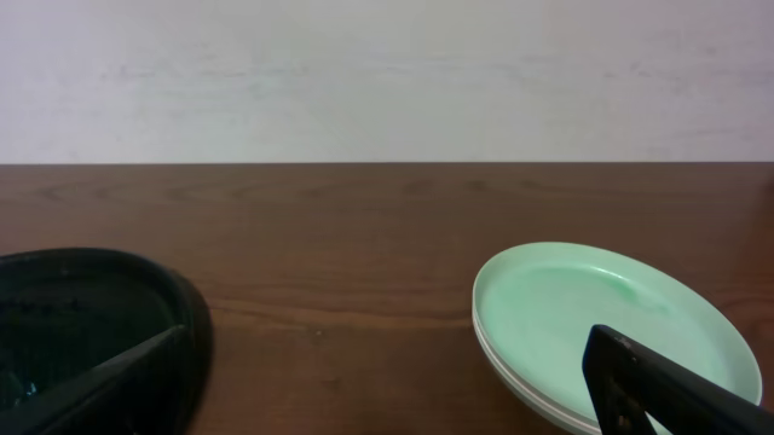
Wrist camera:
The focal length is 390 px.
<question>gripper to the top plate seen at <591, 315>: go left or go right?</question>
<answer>right</answer>
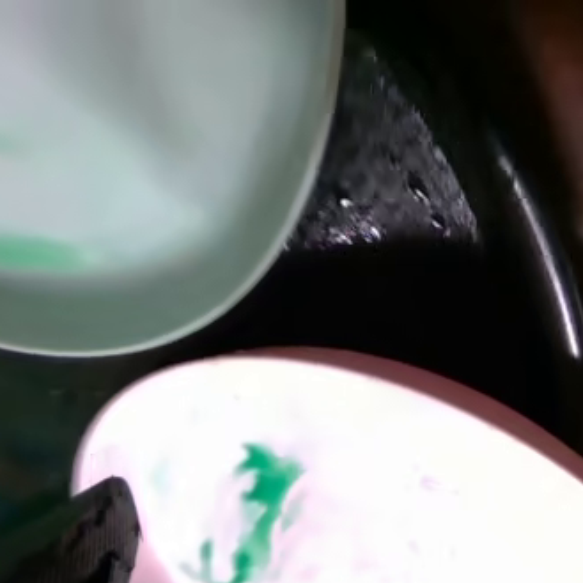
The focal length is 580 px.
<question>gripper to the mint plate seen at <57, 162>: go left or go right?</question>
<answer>left</answer>
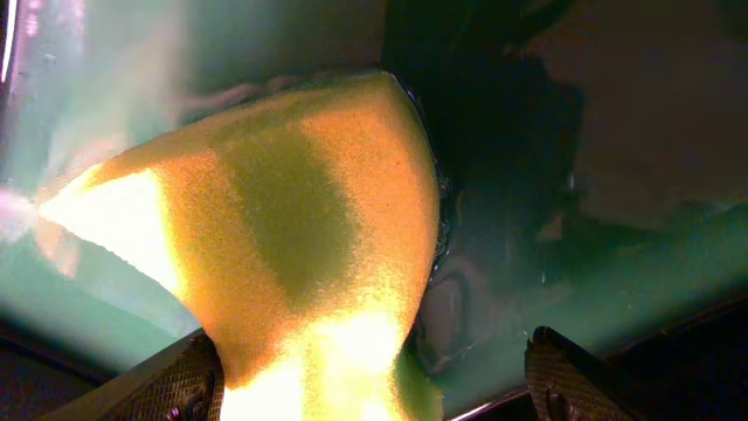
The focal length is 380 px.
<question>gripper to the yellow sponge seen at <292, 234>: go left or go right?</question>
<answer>left</answer>
